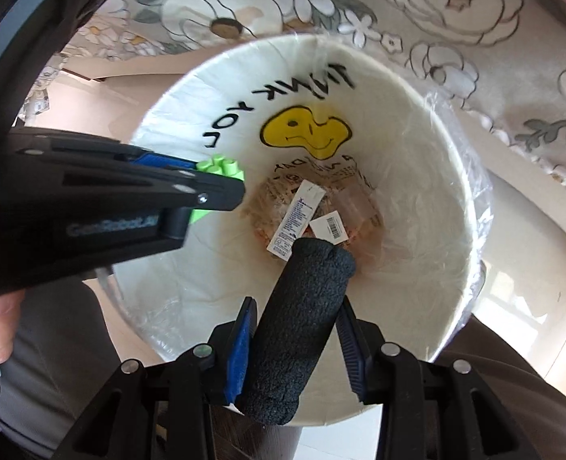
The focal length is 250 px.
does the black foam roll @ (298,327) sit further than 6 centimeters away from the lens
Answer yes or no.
Yes
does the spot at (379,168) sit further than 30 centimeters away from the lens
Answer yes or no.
No
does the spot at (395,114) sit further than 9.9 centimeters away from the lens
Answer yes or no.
Yes
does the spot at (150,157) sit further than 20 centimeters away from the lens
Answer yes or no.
No
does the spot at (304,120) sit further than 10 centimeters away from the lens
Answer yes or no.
Yes
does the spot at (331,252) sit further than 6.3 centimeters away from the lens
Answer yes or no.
Yes
